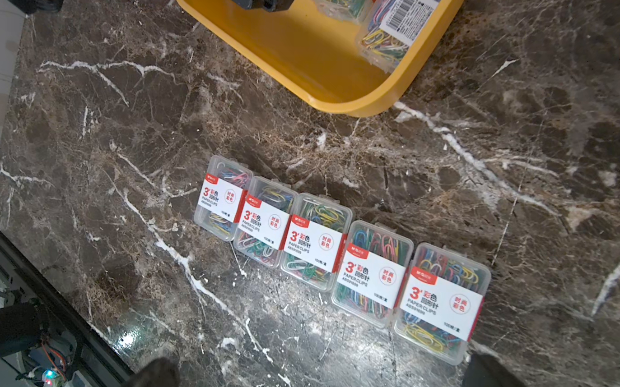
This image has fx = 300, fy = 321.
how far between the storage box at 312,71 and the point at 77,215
about 399 mm
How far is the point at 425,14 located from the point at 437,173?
about 109 mm
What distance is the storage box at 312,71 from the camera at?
about 283 mm
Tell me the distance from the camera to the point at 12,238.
about 533 mm
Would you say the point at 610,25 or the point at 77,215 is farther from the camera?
the point at 77,215
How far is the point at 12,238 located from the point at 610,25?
about 799 mm
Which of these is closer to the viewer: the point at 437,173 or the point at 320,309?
the point at 437,173
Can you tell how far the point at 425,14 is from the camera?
about 217 mm
